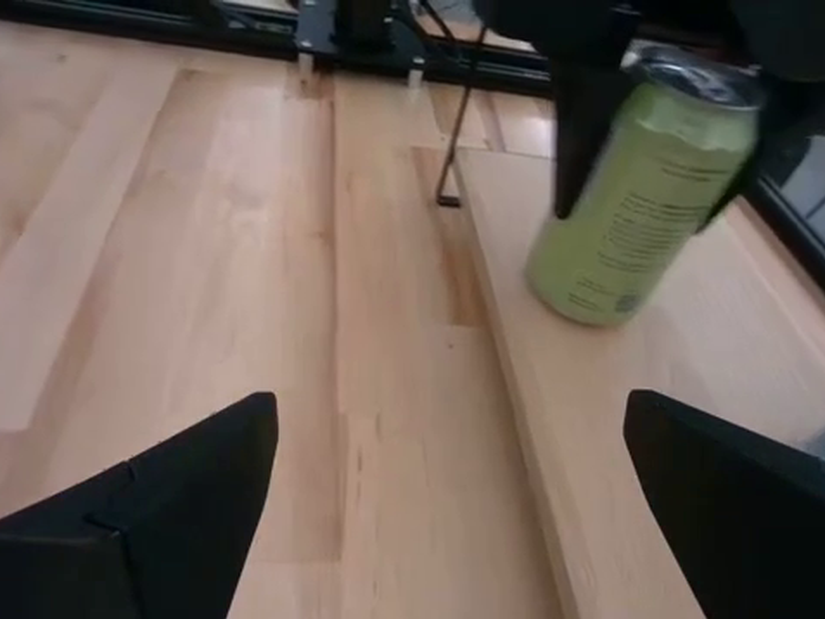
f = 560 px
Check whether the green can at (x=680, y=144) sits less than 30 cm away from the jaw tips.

yes

